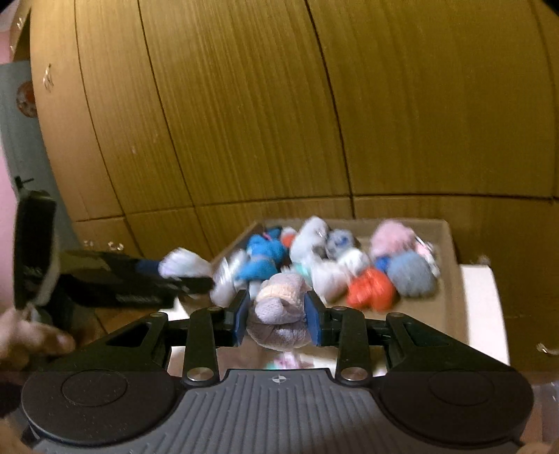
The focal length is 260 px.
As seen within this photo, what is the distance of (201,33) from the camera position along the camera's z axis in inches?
12.55

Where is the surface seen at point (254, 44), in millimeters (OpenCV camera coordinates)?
(-35, -281, 304)

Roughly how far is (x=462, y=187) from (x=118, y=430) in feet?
1.279

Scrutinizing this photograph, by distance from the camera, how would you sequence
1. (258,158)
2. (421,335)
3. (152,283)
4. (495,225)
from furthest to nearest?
(258,158), (495,225), (152,283), (421,335)

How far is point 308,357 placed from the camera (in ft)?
0.787

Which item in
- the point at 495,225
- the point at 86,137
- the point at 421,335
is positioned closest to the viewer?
the point at 421,335

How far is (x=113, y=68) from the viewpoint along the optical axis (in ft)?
1.386

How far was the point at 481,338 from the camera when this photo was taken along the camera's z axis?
193mm

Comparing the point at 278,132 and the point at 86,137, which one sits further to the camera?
the point at 86,137

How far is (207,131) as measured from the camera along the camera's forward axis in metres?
0.418

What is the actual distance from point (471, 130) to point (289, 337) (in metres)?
0.323

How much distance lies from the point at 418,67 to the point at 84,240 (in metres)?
1.326

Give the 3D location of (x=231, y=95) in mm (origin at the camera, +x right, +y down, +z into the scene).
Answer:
(-75, -224, 365)

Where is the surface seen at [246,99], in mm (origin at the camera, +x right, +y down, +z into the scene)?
(-49, -213, 359)

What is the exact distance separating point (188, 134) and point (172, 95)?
0.285ft

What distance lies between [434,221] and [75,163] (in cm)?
104.8

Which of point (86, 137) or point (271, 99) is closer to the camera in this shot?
point (271, 99)

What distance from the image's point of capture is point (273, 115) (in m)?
0.357

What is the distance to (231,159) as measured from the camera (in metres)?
0.428

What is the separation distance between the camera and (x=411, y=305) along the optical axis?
265 mm

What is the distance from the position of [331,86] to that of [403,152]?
130 mm

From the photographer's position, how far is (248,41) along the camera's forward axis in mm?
305

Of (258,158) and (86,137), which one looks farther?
(86,137)
